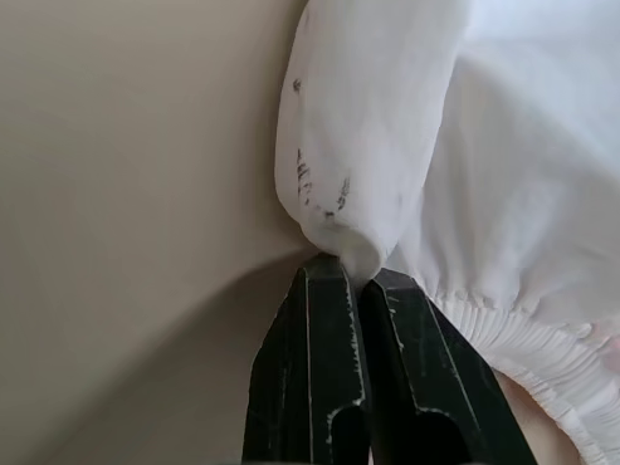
From the viewpoint of this shot, is the gathered waistband @ column 543, row 353 under 7.9 inches away?
Yes.

Which is the far one, the spot at pixel column 550, row 260 or the spot at pixel column 203, row 177?
The spot at pixel column 550, row 260.

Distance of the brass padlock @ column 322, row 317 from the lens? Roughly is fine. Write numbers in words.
Not in view.

